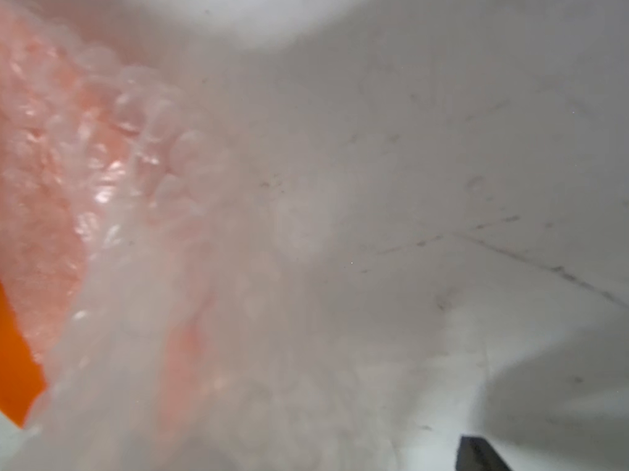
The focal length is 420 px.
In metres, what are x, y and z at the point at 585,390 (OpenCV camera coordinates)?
(0.059, 0.031, 0.088)

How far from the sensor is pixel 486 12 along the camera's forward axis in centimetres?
7.1

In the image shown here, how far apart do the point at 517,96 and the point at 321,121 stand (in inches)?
1.52

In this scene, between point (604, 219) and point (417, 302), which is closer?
point (604, 219)

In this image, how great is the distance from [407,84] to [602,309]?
57 mm

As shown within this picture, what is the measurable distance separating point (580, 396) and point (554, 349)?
1.2 cm

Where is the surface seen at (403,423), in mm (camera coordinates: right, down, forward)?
(24, 47, 112)

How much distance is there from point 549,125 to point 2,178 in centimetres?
12.7

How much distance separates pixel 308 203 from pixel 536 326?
5.6cm

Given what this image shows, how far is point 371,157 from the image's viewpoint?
88 millimetres

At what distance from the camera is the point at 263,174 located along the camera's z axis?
0.100 meters

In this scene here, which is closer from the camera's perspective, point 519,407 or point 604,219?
point 604,219

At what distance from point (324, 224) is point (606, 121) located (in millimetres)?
59

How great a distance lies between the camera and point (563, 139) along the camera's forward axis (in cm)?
7.3

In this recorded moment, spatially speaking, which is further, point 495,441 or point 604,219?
point 495,441

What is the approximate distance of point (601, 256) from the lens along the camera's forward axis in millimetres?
78

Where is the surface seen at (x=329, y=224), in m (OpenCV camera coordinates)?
(0.004, -0.003, 0.099)

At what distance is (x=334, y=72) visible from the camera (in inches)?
3.31

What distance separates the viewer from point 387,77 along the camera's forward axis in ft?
0.265

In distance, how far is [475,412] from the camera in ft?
0.333

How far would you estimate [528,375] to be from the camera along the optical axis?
0.093 metres
